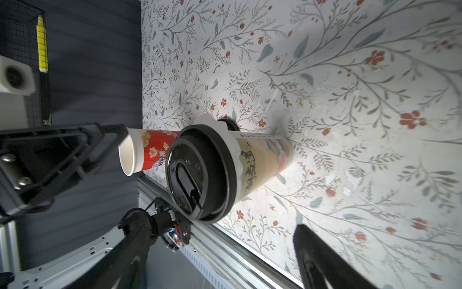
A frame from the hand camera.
What's the distance between the gripper's fingertips and the black lid @ (x=199, y=166) in inches? A rough figure will do. 2 inches
